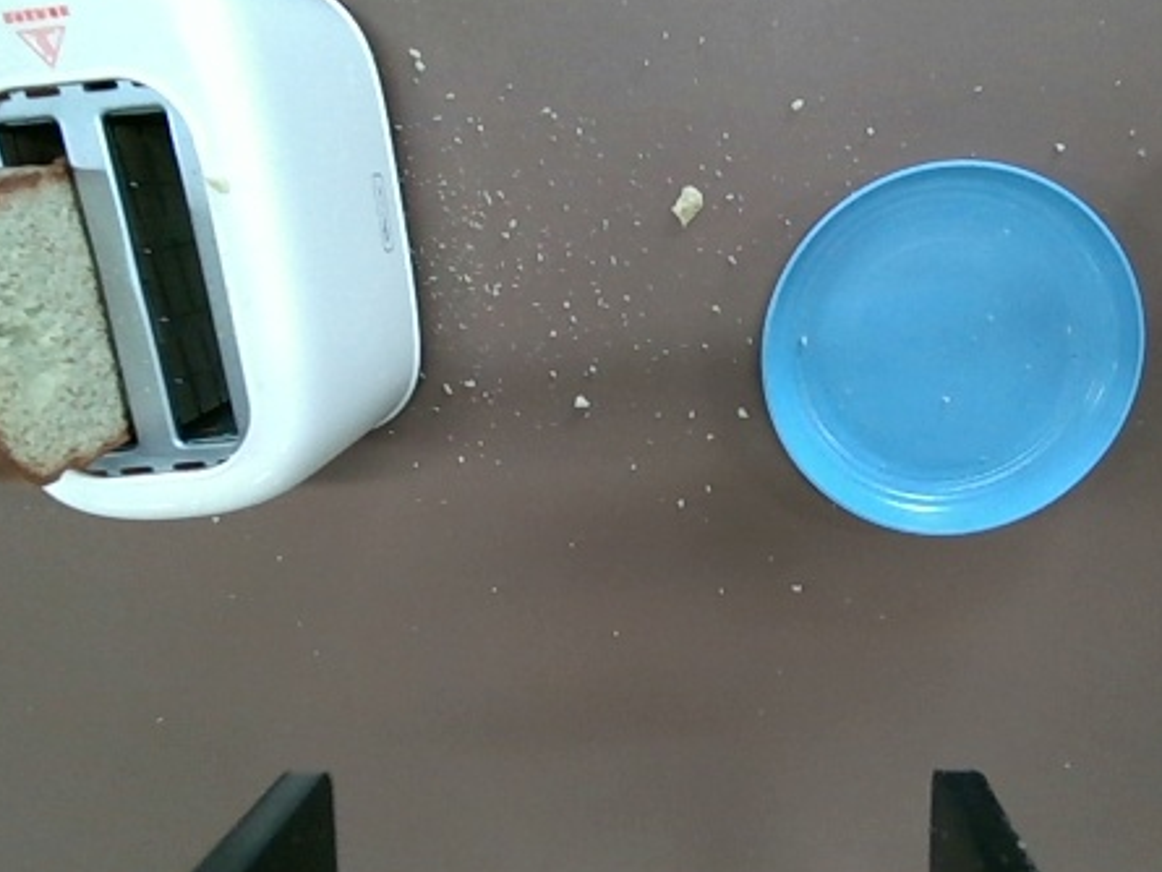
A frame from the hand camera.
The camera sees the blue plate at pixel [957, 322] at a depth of 54 cm.
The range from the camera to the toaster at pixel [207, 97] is 37 cm.
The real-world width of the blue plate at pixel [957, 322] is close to 20 cm.
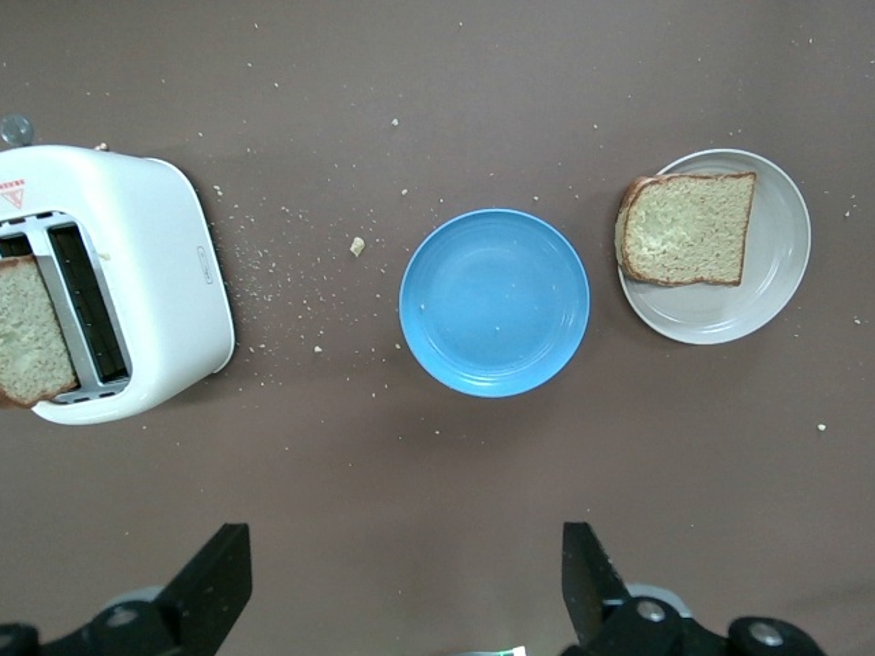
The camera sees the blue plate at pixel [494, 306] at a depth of 57 cm.
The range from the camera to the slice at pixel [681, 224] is 52 cm.
